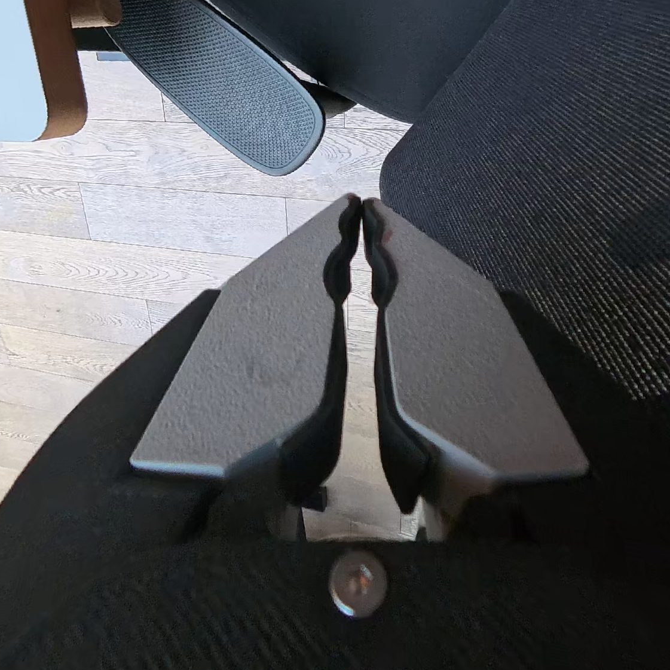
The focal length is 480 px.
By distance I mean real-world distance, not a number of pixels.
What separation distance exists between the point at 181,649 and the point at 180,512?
16mm

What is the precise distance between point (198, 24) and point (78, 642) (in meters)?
0.452

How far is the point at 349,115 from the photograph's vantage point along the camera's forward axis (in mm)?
960

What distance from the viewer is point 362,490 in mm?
1512

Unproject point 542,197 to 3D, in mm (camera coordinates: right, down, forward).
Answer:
(83, -56, 179)

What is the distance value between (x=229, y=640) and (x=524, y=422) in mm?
45

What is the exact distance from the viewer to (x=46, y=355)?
5.494ft

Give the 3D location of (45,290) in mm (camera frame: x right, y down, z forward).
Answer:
(-875, -159, 1527)

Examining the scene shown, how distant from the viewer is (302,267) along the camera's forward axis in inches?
3.97

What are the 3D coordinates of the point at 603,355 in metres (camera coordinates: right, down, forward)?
(0.078, 0.004, 0.137)

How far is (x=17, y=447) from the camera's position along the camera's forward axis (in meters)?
1.990

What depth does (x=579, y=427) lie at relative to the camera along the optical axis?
0.071 meters

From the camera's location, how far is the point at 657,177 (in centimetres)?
13.9

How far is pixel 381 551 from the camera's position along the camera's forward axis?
0.189 ft

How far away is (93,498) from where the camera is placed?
2.69 inches
